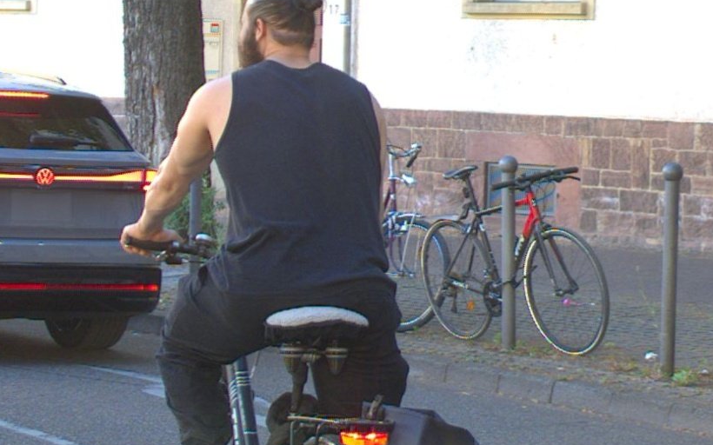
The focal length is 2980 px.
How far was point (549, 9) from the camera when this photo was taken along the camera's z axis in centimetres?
2332

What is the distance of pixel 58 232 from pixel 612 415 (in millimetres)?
3125

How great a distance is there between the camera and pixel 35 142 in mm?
15378

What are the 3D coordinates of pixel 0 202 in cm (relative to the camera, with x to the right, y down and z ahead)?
(-181, -10, 1521)

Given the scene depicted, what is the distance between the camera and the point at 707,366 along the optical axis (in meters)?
15.1

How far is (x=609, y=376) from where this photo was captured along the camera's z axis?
1470 cm

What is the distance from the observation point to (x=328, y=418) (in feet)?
22.5

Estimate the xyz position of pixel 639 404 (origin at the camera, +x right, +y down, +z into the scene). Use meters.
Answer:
(1.32, 0.85, 13.90)

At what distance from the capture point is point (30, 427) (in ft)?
41.6

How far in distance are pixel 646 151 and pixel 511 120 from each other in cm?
152

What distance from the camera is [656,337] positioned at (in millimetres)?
16430

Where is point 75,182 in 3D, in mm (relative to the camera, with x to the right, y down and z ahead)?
(-1444, -208, 15362)

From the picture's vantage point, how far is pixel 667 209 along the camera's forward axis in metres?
22.5

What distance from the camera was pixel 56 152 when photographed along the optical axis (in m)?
15.3
